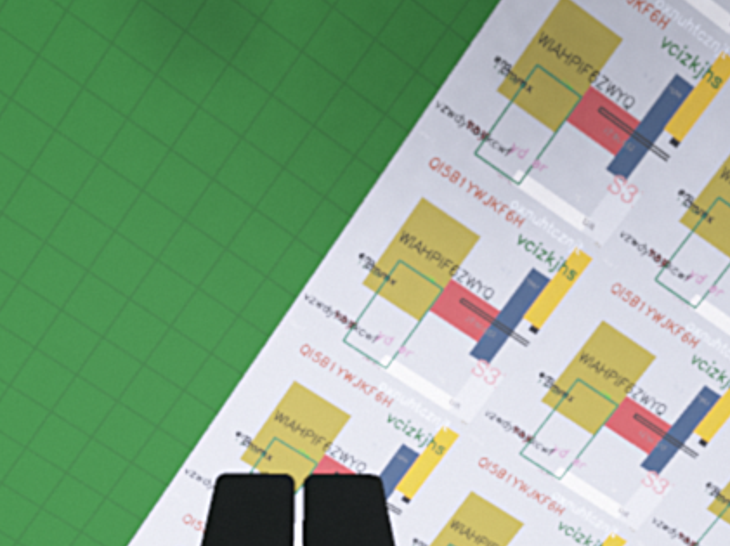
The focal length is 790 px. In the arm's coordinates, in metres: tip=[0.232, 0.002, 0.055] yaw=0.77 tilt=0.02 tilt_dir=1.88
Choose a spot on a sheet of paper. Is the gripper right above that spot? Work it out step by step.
Sheet of paper: pixel (609, 312)
Spot straight below the gripper: (298, 315)
Error right in the image ≈ 0.076 m
Error up in the image ≈ 0.001 m
Image right, in the arm's axes = (cos(yaw), sin(yaw)) = (cos(0.77), sin(0.77)) = (0.718, 0.696)
Image up, in the arm's axes = (-sin(yaw), cos(yaw)) = (-0.696, 0.718)
Move = error right · image right + error up · image up = 0.076 · (0.718, 0.696) + 0.001 · (-0.696, 0.718) = (0.054, 0.054) m
Goal = tip + move = (0.232, 0.002) + (0.054, 0.054) = (0.286, 0.056) m
Distance to move = √(0.054² + 0.054²) = 0.076 m
Lined up (within 0.02 m)? 0.076 ≥ 0.02, so no
